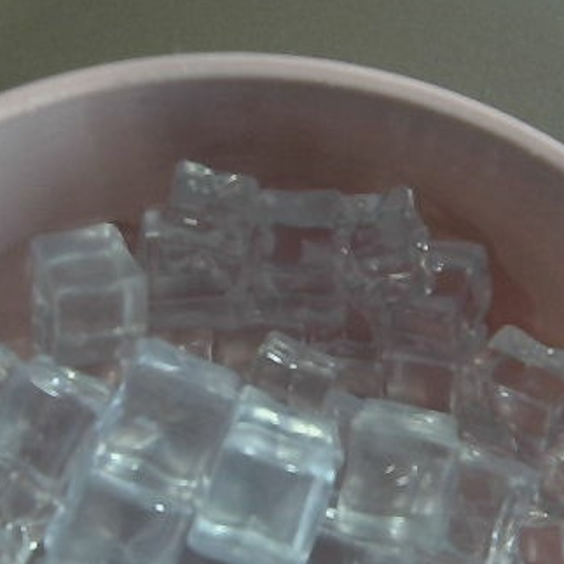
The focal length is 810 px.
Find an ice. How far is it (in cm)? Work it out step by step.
Position in the image: (88, 283)
Endpoints: (87, 228), (91, 364)
Apparent span = sqrt((91 - 87)^2 + (364 - 228)^2) = 136 px
Actual span ≈ 2.9 cm
Distance from the camera = focal length * actual span / apparent span = 810 * 2.9 / 136 = 17.3 cm
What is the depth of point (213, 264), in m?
0.176
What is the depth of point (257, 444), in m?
0.162
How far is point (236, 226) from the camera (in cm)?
17.3
